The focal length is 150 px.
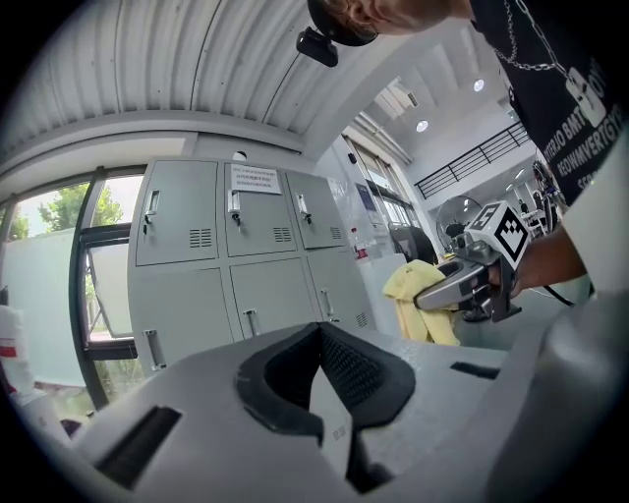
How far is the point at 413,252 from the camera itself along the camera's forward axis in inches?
73.88

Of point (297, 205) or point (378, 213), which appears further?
point (378, 213)

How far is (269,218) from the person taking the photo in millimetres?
566

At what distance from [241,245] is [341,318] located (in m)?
0.473

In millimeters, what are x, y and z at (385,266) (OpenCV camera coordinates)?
(418, 99, 832)

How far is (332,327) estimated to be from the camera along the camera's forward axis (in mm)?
98

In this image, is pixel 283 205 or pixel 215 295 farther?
pixel 283 205

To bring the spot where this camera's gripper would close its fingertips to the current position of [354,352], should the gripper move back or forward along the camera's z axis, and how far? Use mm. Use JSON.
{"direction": "back", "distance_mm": 45}

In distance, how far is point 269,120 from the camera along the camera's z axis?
122.8 cm

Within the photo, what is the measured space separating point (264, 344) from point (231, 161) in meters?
0.746

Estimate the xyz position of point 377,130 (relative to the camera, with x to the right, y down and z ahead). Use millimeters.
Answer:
(1606, -3095, 3043)

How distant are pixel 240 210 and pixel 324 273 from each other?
414mm

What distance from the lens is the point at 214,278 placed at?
0.386m

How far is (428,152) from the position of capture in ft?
12.326

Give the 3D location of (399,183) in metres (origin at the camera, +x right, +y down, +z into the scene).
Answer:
(2.702, -2.159, 4.176)

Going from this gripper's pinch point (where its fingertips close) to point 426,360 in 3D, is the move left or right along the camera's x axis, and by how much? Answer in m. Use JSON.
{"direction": "right", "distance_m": 0.038}

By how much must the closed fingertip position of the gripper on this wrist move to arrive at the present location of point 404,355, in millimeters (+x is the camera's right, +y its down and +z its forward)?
(32, -6, -57)

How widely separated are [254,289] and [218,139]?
4.911 ft

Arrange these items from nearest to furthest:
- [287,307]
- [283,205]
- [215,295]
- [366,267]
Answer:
1. [215,295]
2. [287,307]
3. [283,205]
4. [366,267]

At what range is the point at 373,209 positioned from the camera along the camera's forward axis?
2062mm

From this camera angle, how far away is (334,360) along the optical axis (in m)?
0.078

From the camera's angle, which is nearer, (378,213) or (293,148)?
(293,148)

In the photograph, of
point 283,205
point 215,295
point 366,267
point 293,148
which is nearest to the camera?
point 215,295

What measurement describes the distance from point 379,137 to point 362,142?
0.598 m

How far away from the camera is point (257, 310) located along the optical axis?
42.1 cm

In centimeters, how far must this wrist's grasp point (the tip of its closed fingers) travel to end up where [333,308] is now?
49.8

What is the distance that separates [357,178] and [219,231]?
7.421 feet
